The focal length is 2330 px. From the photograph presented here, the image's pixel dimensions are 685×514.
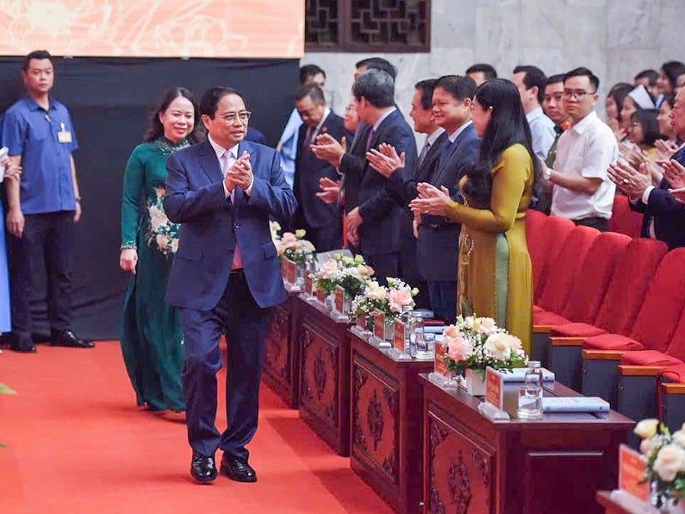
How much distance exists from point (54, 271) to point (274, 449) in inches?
185

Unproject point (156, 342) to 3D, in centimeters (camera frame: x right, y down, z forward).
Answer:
(-87, 40, 1088)

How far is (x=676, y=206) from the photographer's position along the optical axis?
939 cm

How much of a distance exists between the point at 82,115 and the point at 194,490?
6443mm

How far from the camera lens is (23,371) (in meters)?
12.9

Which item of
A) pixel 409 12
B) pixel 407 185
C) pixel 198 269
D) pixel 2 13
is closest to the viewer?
pixel 198 269

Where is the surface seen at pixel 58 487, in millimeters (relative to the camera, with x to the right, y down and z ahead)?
(-1066, 864, 8732)

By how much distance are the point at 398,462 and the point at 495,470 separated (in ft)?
5.87

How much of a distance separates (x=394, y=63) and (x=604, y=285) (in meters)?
8.06

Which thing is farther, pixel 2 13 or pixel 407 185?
pixel 2 13

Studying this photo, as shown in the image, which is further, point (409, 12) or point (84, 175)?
point (409, 12)

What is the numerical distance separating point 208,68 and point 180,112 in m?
4.45

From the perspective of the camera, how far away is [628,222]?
12338 mm

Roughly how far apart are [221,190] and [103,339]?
21.7 feet

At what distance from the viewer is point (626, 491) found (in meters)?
5.00

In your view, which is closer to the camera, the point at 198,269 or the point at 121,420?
the point at 198,269

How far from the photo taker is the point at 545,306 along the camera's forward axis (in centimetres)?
1086

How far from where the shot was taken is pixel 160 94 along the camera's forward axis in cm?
1481

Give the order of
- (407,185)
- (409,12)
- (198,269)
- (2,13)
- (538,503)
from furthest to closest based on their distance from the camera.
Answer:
(409,12) → (2,13) → (407,185) → (198,269) → (538,503)

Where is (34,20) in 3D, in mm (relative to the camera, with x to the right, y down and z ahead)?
(-1886, -1446, 14241)

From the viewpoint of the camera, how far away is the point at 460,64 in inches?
713

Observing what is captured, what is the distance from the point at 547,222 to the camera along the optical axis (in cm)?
1141

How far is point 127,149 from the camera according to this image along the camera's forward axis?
48.7 ft
